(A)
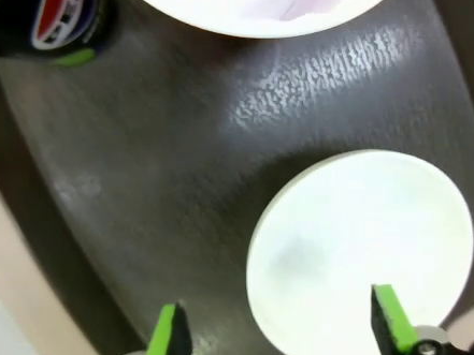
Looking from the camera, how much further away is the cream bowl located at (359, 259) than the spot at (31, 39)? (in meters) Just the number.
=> 0.079
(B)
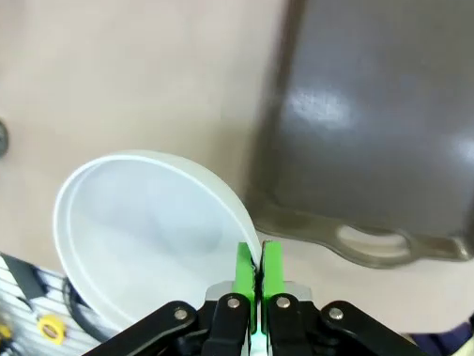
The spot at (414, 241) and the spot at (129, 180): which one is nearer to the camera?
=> spot at (129, 180)
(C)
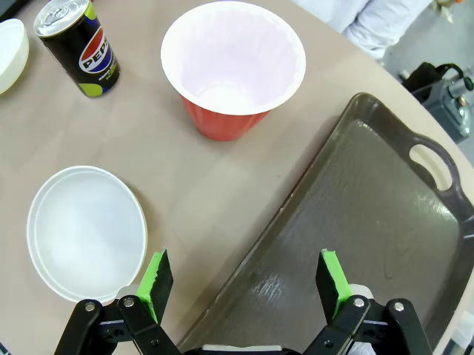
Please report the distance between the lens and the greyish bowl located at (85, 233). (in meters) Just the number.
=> 0.229
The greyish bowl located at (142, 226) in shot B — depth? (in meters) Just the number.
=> 0.187
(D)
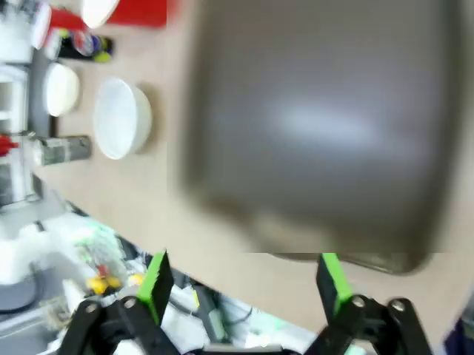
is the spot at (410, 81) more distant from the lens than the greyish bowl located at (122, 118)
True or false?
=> False.
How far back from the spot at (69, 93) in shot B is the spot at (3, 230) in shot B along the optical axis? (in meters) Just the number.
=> 0.048
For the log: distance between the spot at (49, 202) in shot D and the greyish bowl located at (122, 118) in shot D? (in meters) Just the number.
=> 3.671
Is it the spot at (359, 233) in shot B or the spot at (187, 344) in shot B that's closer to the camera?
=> spot at (187, 344) in shot B
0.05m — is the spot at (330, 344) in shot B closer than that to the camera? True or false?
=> False.
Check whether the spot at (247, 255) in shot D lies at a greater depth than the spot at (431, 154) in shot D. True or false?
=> True.
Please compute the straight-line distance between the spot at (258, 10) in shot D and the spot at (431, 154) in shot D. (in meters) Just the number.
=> 0.232
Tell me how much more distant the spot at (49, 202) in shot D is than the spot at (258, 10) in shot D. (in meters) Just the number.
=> 2.840
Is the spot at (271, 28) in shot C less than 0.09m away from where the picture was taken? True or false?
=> False.
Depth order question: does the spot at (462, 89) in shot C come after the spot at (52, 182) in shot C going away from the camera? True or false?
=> True.
